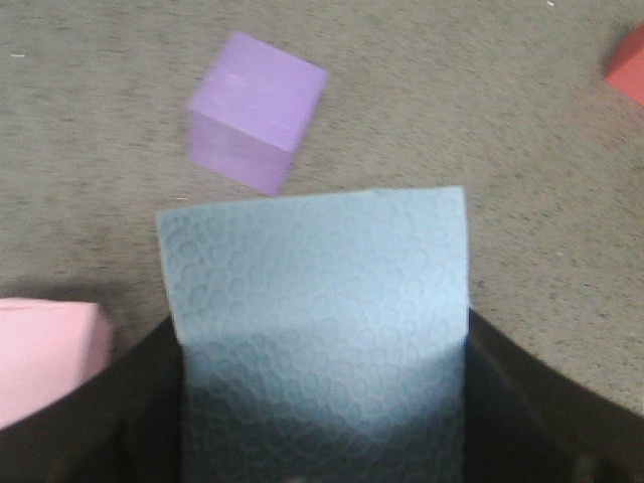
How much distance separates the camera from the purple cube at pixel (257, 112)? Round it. roughly 27 cm
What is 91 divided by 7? 91 divided by 7 is 13.
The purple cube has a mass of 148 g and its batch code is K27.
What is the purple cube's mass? The purple cube's mass is 148 g.
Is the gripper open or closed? Partly open, around a light blue block
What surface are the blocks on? A speckled grey-brown surface
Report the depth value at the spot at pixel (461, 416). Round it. roughly 10 cm
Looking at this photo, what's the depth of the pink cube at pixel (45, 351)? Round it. roughly 20 cm
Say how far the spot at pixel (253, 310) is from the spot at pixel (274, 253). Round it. roughly 1 cm
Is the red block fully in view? No, it is cut off by the edge of the photo.
